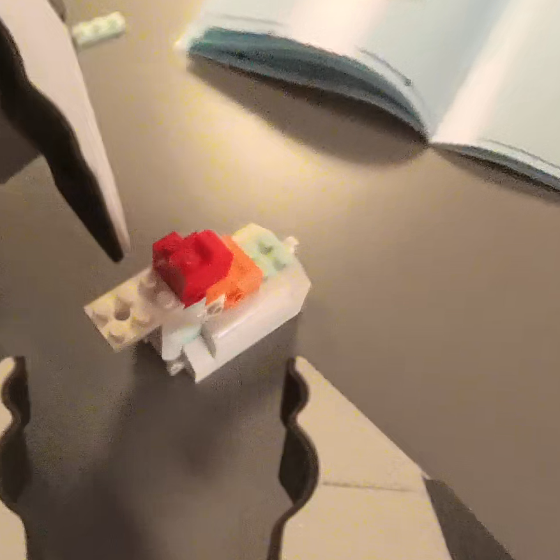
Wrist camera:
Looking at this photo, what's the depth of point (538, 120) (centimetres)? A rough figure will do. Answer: Approx. 27 centimetres
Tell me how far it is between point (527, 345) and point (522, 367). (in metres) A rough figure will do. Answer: Approx. 0.01 metres
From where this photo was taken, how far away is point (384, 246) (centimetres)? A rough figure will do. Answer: Approx. 22 centimetres
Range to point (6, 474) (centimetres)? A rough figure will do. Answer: Approx. 8 centimetres
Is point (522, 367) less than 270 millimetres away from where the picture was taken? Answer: Yes
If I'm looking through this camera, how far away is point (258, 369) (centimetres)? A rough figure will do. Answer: Approx. 18 centimetres
